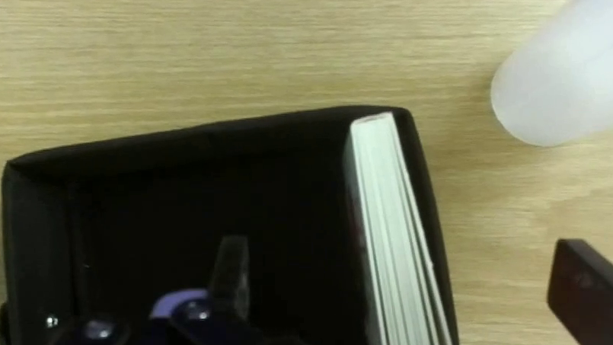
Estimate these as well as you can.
What's the camera depth reading for the spot at [288, 147]?
26 centimetres
Could you estimate how far the spot at [437, 177] is from the camera?
29 centimetres
How far from the camera would you say the spot at [136, 107] is?
29 centimetres
the depth at the spot at [117, 93]?
29 centimetres
How far would I have to move to get from the spot at [117, 93] to the spot at [565, 252] in a straight line?
23 centimetres
Tell me whether the spot at [565, 252] is closer to the camera than the spot at [481, 209].
yes
